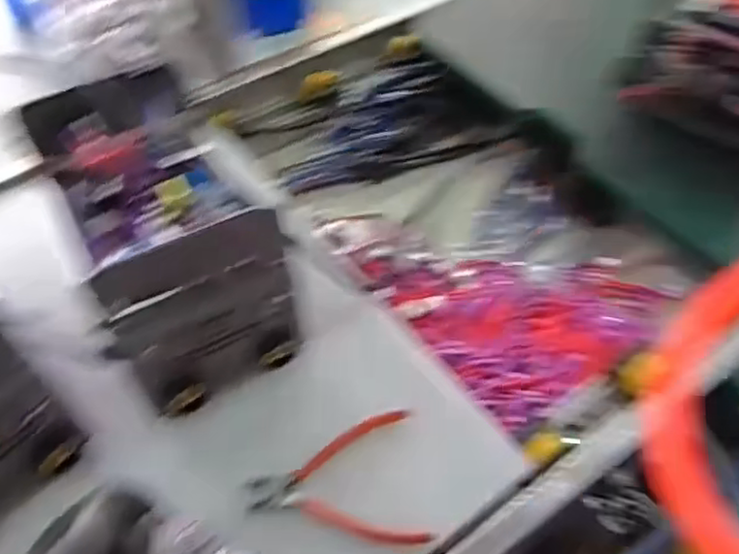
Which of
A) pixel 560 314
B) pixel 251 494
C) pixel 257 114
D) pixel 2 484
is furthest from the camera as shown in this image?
pixel 257 114

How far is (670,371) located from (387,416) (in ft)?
0.87

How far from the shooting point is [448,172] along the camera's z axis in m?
0.89

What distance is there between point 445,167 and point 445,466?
0.44m

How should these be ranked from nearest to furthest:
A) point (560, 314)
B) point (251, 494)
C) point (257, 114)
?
point (251, 494)
point (560, 314)
point (257, 114)

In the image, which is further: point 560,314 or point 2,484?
point 560,314

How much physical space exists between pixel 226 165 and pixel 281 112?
0.30 m

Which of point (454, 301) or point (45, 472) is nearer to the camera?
point (45, 472)

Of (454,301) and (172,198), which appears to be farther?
(454,301)

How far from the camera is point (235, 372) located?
0.59 m

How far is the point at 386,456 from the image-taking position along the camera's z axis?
0.57 m

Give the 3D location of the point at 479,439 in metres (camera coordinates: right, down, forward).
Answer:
(0.093, 0.137, 0.575)

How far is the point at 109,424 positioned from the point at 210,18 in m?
0.54

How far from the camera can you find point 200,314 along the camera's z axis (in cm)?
52.7

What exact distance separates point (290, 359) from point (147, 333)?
129 millimetres

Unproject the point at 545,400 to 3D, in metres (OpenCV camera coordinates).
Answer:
(0.165, 0.115, 0.638)

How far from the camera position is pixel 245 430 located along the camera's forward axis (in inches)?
22.81

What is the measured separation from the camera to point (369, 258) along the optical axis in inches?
30.74

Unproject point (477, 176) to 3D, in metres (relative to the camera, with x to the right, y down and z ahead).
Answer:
(0.139, -0.129, 0.872)

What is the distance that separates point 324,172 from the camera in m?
0.85

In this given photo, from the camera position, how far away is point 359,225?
81.6cm

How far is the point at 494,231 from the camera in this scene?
0.81 m

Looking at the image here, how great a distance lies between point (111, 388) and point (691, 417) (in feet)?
1.63
